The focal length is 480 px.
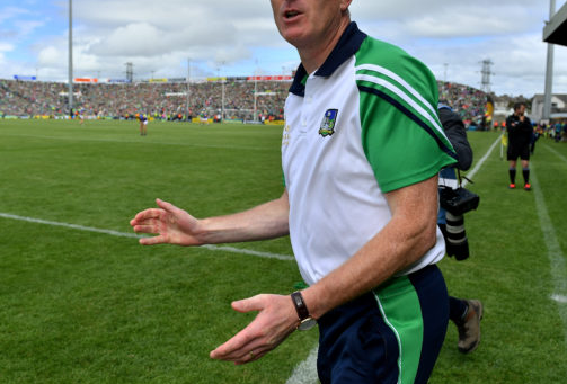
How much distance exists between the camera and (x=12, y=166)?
1307cm

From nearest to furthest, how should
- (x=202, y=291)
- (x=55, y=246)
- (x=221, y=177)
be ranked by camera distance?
(x=202, y=291) < (x=55, y=246) < (x=221, y=177)

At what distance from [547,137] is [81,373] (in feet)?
154

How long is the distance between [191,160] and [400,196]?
1505 cm

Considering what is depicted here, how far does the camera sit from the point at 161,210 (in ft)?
6.46

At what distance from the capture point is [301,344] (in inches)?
149

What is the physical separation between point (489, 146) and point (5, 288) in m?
25.9

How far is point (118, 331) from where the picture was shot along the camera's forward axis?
379cm

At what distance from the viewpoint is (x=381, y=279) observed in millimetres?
1306

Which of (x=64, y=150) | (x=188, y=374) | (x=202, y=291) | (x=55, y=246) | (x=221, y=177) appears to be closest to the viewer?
(x=188, y=374)

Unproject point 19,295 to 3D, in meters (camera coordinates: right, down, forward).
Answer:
(-2.48, 0.98, 4.40)

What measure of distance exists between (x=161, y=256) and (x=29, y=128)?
33091mm

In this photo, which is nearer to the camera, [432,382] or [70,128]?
[432,382]

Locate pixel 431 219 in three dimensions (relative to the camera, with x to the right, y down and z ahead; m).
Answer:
(0.40, 0.07, 1.35)

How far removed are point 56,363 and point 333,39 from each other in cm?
298

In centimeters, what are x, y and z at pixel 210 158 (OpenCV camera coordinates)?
(-259, -119, 1679)

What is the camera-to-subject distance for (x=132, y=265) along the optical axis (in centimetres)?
539

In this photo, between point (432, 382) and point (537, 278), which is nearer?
point (432, 382)

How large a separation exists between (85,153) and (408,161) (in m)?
17.4

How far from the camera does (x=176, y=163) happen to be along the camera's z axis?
48.8 ft

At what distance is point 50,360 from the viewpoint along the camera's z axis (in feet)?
10.9

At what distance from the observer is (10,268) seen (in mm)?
5084
